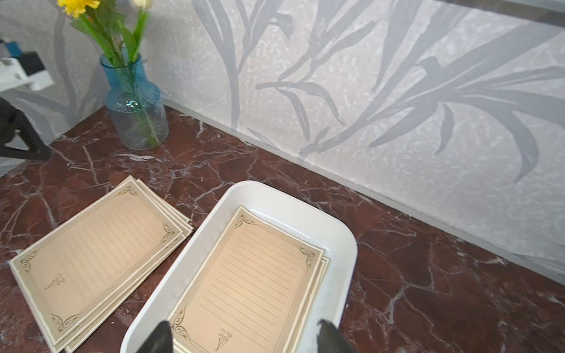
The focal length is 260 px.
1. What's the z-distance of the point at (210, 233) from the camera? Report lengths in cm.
45.7 cm from the camera.
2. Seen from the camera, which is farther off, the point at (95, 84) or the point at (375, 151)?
The point at (95, 84) lies farther out.
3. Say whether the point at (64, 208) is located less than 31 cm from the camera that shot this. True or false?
False
